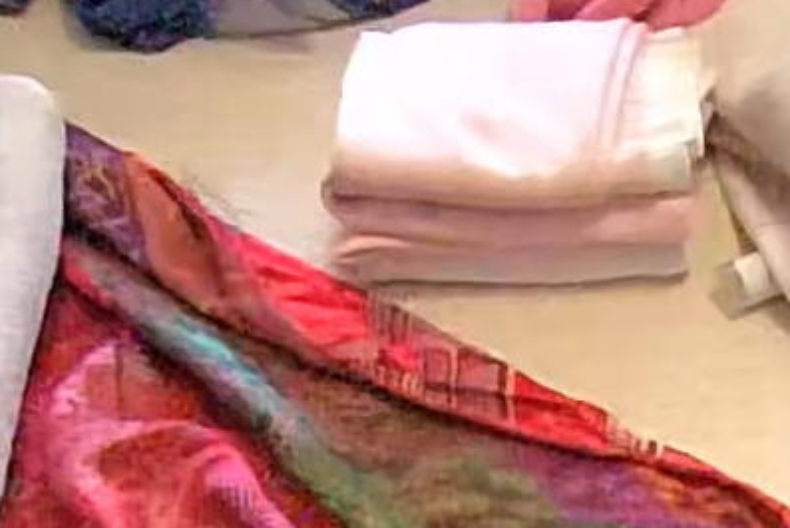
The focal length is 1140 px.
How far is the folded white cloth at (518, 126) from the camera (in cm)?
74.9
